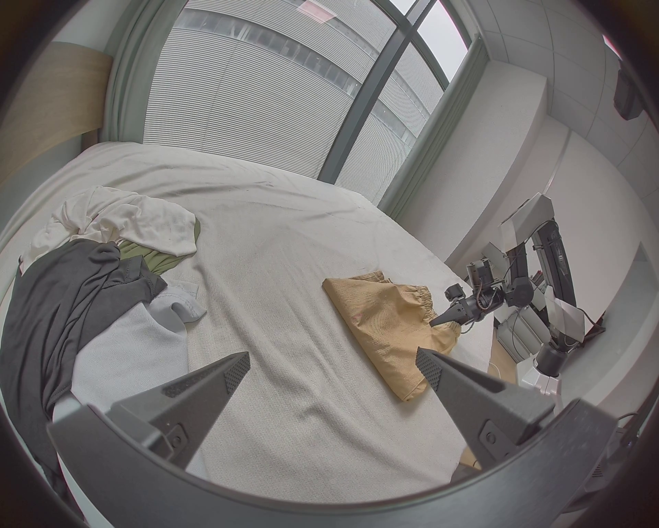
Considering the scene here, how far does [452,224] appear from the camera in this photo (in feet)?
5.465

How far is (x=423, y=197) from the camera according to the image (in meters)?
1.834

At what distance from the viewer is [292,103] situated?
0.918 metres

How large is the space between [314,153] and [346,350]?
4.652 feet

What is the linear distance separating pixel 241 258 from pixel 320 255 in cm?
19.1

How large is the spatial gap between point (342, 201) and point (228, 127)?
85.2 centimetres

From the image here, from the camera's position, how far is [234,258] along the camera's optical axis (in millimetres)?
307

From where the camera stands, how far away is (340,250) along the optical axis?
1.653ft

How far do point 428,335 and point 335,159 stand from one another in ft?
4.606

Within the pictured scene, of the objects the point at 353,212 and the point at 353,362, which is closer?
the point at 353,362

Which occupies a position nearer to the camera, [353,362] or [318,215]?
[353,362]

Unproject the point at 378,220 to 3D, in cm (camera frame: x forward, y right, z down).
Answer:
(105.0, 30.1, -26.9)

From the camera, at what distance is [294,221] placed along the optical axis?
0.521m

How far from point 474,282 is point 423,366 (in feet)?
1.218

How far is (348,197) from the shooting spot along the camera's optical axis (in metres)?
1.240

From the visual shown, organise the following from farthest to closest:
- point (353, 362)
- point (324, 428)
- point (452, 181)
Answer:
1. point (452, 181)
2. point (353, 362)
3. point (324, 428)

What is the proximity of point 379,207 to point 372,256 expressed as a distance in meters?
1.443

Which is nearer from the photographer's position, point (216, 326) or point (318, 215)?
point (216, 326)

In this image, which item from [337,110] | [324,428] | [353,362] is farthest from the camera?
[337,110]

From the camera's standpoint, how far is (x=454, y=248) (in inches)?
66.48

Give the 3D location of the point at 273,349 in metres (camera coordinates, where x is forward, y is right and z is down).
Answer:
(0.215, -0.073, 0.112)

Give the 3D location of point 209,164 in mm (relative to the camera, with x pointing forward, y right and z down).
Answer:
(633, -526, -443)

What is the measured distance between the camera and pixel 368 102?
1032mm
